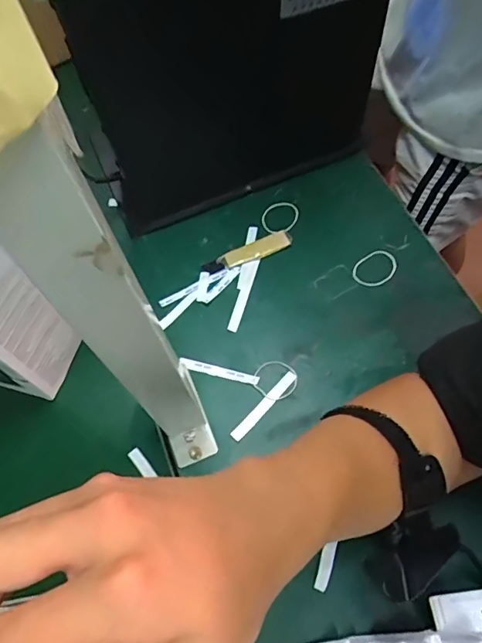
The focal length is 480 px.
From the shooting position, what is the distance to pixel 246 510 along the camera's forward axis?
0.712 ft

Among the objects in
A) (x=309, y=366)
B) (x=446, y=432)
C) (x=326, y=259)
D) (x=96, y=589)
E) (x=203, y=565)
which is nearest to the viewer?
(x=96, y=589)

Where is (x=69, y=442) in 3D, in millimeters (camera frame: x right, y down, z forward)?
(-176, 125, 495)

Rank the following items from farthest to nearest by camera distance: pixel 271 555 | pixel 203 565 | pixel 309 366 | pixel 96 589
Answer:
1. pixel 309 366
2. pixel 271 555
3. pixel 203 565
4. pixel 96 589

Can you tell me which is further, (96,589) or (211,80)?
(211,80)

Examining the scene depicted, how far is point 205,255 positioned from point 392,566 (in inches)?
14.61

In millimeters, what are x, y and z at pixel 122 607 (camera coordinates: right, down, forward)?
(-39, 94, 157)

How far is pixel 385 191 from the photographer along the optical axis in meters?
0.585

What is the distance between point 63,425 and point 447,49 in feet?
1.921

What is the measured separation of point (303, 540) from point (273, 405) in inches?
9.75

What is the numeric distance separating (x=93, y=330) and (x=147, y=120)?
493mm

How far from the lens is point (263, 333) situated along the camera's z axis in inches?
19.96

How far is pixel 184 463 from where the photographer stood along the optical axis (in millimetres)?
450

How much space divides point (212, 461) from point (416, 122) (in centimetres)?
51.3

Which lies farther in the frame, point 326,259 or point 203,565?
point 326,259

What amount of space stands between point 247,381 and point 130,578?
13.08 inches

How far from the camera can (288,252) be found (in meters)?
0.554

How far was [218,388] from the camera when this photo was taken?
1.590 feet

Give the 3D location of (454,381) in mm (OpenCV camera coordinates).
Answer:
(151, 42, 339)

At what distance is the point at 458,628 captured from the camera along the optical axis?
34.4 centimetres

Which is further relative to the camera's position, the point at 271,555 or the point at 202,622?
the point at 271,555

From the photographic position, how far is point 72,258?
20.7 cm

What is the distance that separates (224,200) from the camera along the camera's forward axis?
0.614 m
